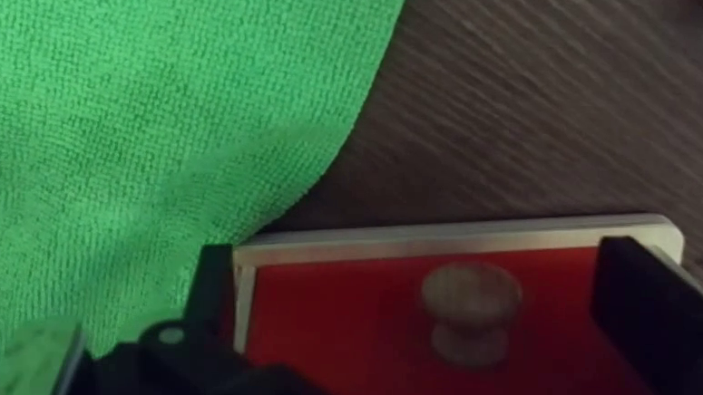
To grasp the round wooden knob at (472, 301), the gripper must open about 0.023 meters.
